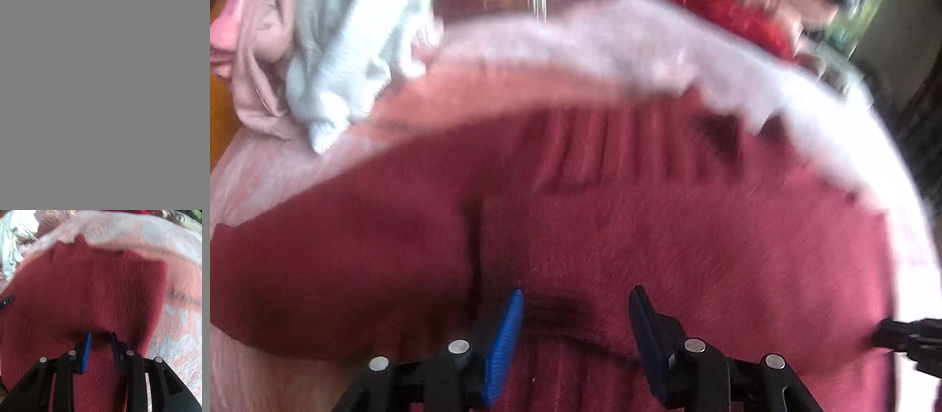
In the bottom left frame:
- Is it more than 60 mm from the camera to the surface at [148, 274]?
- Yes
- Quick one: how much further out is the surface at [32, 321] than the surface at [160, 295]?
- 58 mm
- Give me the depth of the surface at [153, 314].
- 118 mm
- The surface at [32, 321] from the surface at [168, 325], distance?
- 267 mm
- What distance is the surface at [171, 264] from the camera at?
- 141 mm
